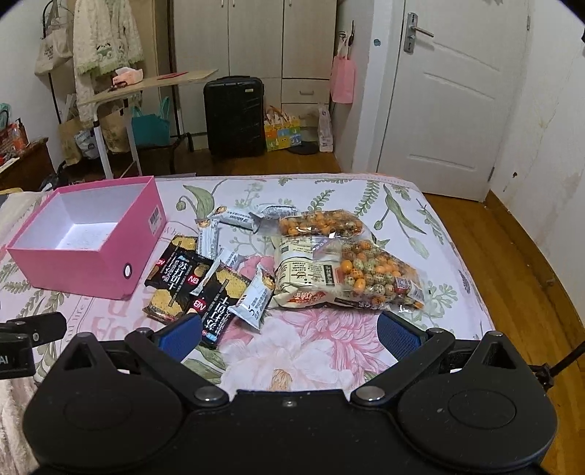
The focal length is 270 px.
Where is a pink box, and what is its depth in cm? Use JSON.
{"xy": [90, 241], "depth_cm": 47.9}
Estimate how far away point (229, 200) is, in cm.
57.9
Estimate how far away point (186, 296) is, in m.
0.381
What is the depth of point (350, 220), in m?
0.436
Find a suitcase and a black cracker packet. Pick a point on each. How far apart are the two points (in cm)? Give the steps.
Suitcase: at (234, 99), depth ≈ 143.2 cm
Black cracker packet: at (226, 286), depth ≈ 37.7 cm
Gap in the image plane ≈ 100.1 cm
Depth gap = 143.2 − 37.7 = 105.5 cm
Straight-line distance = √(gap in the image plane² + depth gap²) = √(100.1² + 105.5²) = 145.4 cm
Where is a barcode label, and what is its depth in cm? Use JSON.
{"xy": [155, 221], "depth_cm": 47.1}
